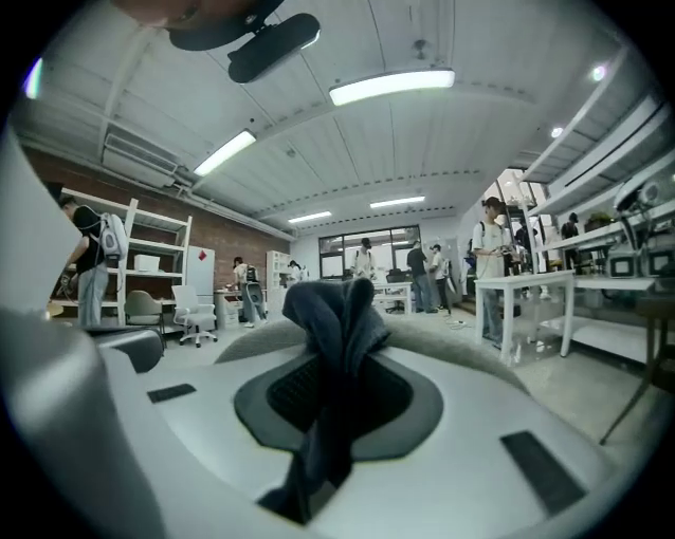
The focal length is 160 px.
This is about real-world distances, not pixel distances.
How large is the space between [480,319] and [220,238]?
16.083 ft

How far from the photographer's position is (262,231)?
4.75 m

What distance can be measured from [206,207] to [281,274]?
3124 mm

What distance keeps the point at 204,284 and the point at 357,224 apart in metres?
4.40

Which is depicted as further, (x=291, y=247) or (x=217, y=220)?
(x=291, y=247)

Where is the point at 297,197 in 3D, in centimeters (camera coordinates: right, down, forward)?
(-97.5, -176.4, 363.3)

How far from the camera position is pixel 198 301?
2.25 meters

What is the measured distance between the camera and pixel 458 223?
4.13 m

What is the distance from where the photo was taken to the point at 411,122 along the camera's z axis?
5.193 ft

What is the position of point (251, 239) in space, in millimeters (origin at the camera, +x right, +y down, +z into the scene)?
(-2511, -862, 4291)

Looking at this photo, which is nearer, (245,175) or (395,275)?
(245,175)

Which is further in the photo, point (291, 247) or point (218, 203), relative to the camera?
point (291, 247)

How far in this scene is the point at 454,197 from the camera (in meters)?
3.50

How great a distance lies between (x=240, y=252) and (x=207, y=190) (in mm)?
1756

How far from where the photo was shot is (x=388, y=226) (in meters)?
4.81

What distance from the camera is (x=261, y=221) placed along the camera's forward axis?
14.755 feet

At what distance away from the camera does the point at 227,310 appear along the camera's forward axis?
2854 mm

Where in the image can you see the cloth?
(332, 326)
